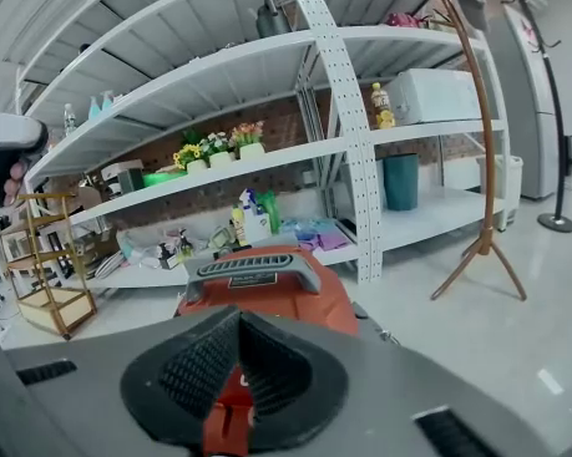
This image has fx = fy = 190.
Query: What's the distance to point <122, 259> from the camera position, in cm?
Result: 98.1 cm
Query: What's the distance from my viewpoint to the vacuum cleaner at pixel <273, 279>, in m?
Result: 0.216 m
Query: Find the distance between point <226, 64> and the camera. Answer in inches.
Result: 20.8 in
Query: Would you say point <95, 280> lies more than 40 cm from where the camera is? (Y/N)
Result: Y
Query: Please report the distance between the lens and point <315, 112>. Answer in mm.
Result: 1107 mm
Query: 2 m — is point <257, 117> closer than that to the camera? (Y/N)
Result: Y
